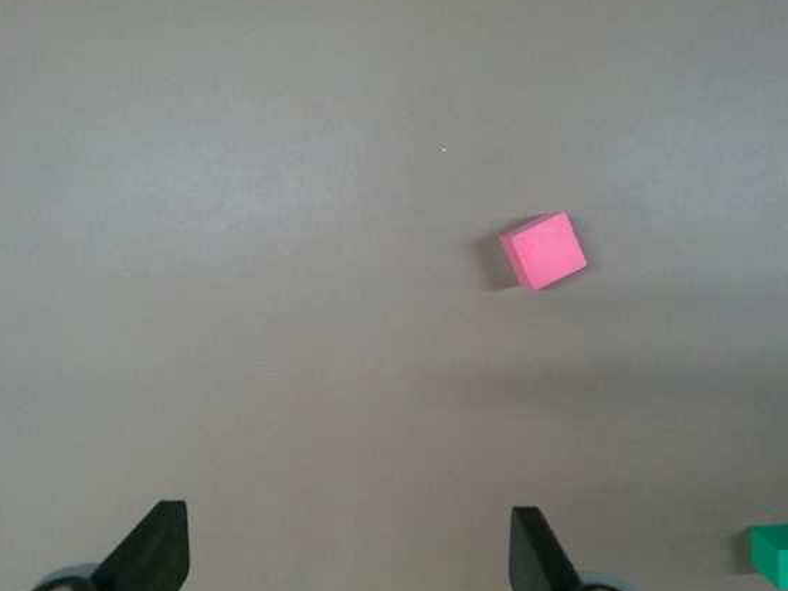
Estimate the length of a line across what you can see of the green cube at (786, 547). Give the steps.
True span ≈ 7.4 cm
Edges: (786, 523), (786, 590)
Apparent span = 590 - 523 = 67 px
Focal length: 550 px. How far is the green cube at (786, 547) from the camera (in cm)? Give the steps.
Depth = focal length · true span / apparent span = 550 · 7.4 / 67 = 60.7 cm
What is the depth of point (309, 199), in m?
0.60
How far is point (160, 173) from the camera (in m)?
0.60
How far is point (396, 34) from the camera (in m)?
0.57
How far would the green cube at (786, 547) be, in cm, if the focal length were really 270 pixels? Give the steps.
Depth = focal length · true span / apparent span = 270 · 7.4 / 67 = 29.8 cm
